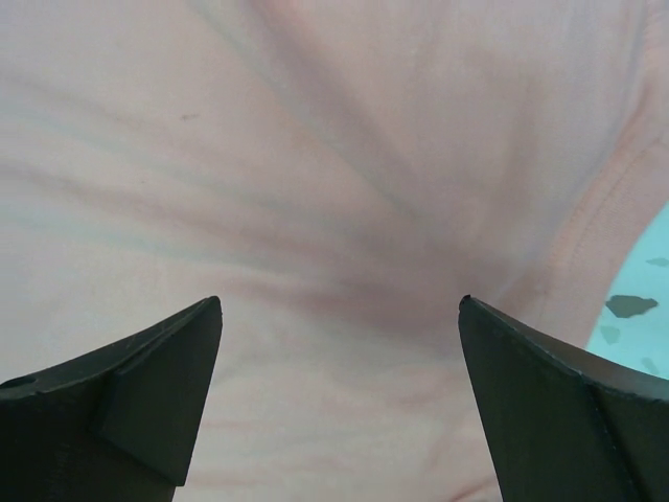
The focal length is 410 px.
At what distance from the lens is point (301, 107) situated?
184 millimetres

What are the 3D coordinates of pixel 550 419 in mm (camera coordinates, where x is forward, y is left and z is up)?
(84, -43, -33)

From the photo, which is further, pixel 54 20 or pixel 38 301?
pixel 38 301

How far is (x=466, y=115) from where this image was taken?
0.562 feet

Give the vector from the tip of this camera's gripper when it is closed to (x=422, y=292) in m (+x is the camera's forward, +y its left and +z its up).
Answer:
(0.048, -0.040, 0.001)

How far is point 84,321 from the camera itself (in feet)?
0.80

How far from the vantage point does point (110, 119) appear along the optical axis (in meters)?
0.20

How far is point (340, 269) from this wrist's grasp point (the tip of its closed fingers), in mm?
54

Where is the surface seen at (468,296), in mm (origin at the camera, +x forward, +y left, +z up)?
(142, -43, -13)

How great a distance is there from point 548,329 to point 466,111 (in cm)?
10.7

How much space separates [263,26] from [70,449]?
0.563 ft

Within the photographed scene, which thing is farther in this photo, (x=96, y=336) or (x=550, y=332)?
(x=96, y=336)

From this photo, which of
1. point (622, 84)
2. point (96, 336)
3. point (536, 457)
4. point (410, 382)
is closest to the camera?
point (536, 457)

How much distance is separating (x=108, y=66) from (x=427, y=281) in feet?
0.60

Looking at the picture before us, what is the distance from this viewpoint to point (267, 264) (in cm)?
20.9

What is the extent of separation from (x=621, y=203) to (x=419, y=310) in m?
0.10

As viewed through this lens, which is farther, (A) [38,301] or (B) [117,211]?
(A) [38,301]

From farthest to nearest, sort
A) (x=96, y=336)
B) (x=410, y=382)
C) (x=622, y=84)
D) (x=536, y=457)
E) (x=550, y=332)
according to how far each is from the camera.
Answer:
(x=96, y=336)
(x=410, y=382)
(x=550, y=332)
(x=622, y=84)
(x=536, y=457)

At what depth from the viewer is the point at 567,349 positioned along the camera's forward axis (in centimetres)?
9.3

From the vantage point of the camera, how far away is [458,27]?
16.3cm

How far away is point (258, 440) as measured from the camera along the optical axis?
244mm

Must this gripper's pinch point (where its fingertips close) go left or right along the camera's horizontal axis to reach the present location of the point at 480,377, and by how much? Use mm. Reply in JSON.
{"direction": "right", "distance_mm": 44}

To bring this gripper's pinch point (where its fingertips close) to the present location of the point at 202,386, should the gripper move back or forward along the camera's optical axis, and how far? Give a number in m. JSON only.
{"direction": "back", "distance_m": 0.021}

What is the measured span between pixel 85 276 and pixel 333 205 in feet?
0.50

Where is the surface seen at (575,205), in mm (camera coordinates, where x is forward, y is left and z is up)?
(173, -99, 22)

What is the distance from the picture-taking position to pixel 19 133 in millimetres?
215

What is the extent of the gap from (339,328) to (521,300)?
89 mm
